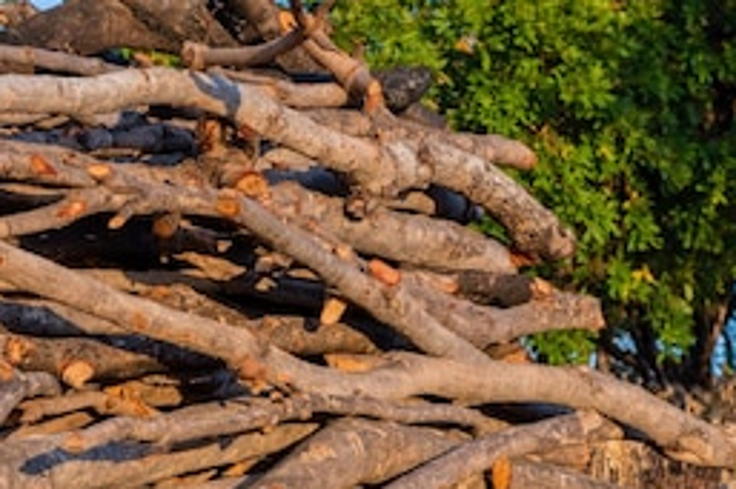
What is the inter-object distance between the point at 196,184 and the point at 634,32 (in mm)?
13493

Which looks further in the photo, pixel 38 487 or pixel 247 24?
pixel 247 24

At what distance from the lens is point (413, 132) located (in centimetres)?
460

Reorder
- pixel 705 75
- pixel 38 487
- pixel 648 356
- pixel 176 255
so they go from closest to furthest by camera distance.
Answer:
pixel 38 487
pixel 176 255
pixel 705 75
pixel 648 356

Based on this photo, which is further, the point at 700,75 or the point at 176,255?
the point at 700,75

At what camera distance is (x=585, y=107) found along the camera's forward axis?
16.2 meters

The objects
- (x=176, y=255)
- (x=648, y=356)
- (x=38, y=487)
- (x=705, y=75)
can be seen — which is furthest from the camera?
(x=648, y=356)

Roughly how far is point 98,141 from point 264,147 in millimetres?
496

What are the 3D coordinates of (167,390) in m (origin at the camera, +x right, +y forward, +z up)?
(-0.44, 4.08, -0.32)

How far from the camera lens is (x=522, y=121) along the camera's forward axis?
16.2 m

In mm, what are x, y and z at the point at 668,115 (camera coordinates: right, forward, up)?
(2630, 16815, 1126)

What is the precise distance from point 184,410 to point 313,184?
3.24ft

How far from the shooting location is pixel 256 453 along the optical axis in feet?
13.4

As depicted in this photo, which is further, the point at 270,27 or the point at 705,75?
the point at 705,75

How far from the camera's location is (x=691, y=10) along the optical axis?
56.4ft

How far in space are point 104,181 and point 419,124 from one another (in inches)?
63.7

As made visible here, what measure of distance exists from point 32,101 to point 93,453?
0.70 metres

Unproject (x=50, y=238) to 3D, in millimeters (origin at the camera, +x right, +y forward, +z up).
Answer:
(-685, 4034, 13)

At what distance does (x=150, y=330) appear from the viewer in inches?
140

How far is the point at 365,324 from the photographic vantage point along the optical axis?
4.49 meters

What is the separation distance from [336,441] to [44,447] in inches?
30.5

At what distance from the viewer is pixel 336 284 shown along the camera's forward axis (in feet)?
13.2

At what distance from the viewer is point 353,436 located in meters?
4.13
